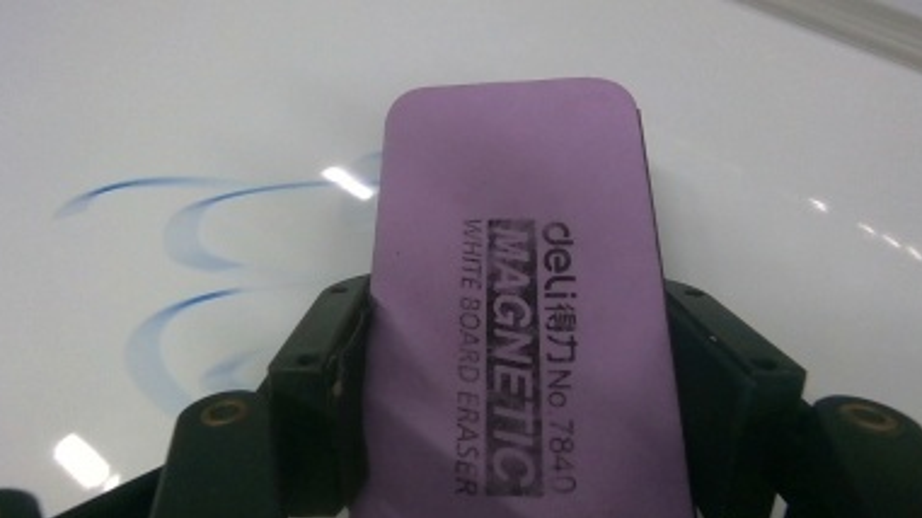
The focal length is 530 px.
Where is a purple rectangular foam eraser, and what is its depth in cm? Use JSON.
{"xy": [526, 487], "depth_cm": 7.0}
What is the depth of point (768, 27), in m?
0.147
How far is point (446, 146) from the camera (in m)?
0.089
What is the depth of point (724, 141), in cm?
13.3
